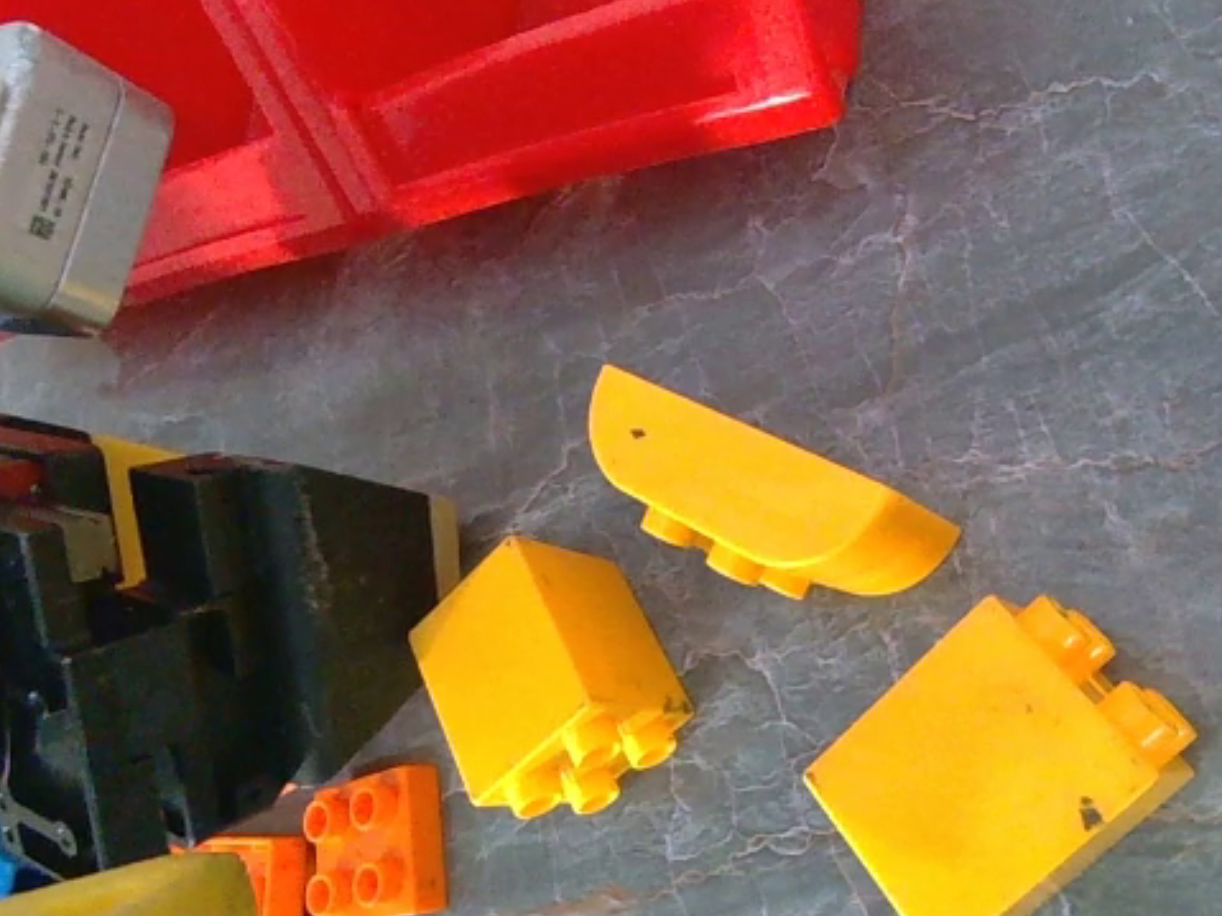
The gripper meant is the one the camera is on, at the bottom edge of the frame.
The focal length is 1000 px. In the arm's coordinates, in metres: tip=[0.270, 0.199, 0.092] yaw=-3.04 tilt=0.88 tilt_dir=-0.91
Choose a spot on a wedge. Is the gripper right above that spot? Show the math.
Wedge: at (552, 672)
Spot straight below the gripper: (947, 870)
Offset right in the picture: about -0.070 m
Offset up in the picture: about 0.030 m
Picture right, in the arm's axes = (cos(yaw), sin(yaw)) = (cos(-3.04), sin(-3.04)) = (-0.995, -0.101)
Picture up, in the arm's axes = (-sin(yaw), cos(yaw)) = (0.101, -0.995)
Move = offset right * picture right + offset up * picture up = -0.070 * (-0.995, -0.101) + 0.030 * (0.101, -0.995) = (0.073, -0.023) m
New position = tip + move = (0.270, 0.199) + (0.073, -0.023) = (0.343, 0.176) m
Distance to move = sqrt(0.073^2 + (-0.023)^2) = 0.077 m
Lined up (within 0.02 m)? 0.077 >= 0.02, so no
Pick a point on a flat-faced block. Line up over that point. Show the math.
Flat-faced block: at (1001, 766)
Spot straight below the gripper: (947, 870)
Offset right in the picture: about 0.007 m
Offset up in the picture: about 0.013 m
Picture right, in the arm's axes = (cos(yaw), sin(yaw)) = (cos(-3.04), sin(-3.04)) = (-0.995, -0.101)
Picture up, in the arm's axes = (-sin(yaw), cos(yaw)) = (0.101, -0.995)
Move = offset right * picture right + offset up * picture up = 0.007 * (-0.995, -0.101) + 0.013 * (0.101, -0.995) = (-0.006, -0.014) m
New position = tip + move = (0.270, 0.199) + (-0.006, -0.014) = (0.264, 0.185) m
Distance to move = sqrt((-0.006)^2 + (-0.014)^2) = 0.015 m
Lined up to begin with (within 0.02 m)? 0.015 < 0.02, so yes
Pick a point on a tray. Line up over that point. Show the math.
Tray: at (493, 52)
Spot straight below the gripper: (947, 870)
Offset right in the picture: about -0.077 m
Offset up in the picture: about 0.149 m
Picture right, in the arm's axes = (cos(yaw), sin(yaw)) = (cos(-3.04), sin(-3.04)) = (-0.995, -0.101)
Picture up, in the arm's axes = (-sin(yaw), cos(yaw)) = (0.101, -0.995)
Move = offset right * picture right + offset up * picture up = -0.077 * (-0.995, -0.101) + 0.149 * (0.101, -0.995) = (0.092, -0.140) m
New position = tip + move = (0.270, 0.199) + (0.092, -0.140) = (0.362, 0.059) m
Distance to move = sqrt(0.092^2 + (-0.140)^2) = 0.168 m
Lined up to begin with (within 0.02 m)? 0.168 >= 0.02, so no
